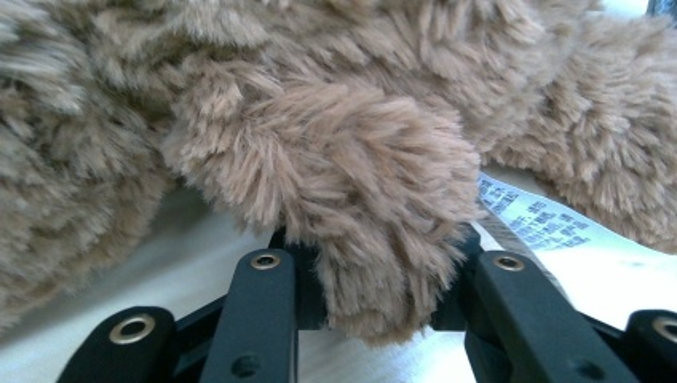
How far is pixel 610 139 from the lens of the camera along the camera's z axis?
124mm

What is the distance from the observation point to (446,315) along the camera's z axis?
3.09 inches

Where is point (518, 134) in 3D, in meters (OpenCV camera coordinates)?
(0.064, -0.020, 0.123)

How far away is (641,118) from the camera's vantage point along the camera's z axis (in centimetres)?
12.6

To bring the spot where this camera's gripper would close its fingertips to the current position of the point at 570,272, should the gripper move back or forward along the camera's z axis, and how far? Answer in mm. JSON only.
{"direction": "forward", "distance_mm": 21}

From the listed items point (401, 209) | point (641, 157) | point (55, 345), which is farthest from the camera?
point (641, 157)

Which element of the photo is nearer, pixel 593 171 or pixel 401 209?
pixel 401 209

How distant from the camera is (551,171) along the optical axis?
136mm

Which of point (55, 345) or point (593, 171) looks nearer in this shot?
point (55, 345)

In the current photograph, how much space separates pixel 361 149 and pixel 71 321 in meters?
0.097

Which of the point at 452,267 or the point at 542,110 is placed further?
the point at 542,110

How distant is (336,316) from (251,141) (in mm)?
44

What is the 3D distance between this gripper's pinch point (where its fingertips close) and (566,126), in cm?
7.7

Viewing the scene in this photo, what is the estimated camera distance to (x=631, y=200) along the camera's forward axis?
13.2 cm

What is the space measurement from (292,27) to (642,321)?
86mm

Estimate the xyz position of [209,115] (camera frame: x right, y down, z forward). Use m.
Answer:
(-0.029, -0.017, 0.077)

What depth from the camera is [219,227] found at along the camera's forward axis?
4.93 inches

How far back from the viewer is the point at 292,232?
7.6cm

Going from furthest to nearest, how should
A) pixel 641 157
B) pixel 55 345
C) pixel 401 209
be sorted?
pixel 641 157
pixel 55 345
pixel 401 209

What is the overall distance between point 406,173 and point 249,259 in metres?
0.038

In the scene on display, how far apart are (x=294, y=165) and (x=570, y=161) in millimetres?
111

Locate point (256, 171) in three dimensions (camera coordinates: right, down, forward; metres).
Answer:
(-0.018, -0.004, 0.077)

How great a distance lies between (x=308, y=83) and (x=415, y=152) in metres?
0.029

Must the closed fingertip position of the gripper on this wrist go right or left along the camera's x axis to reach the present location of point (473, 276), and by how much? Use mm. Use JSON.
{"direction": "right", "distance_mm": 19}

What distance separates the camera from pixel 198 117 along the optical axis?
3.08 inches

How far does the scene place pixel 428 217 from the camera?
74mm

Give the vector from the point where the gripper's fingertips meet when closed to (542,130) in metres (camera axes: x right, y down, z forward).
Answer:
(0.063, -0.030, 0.010)
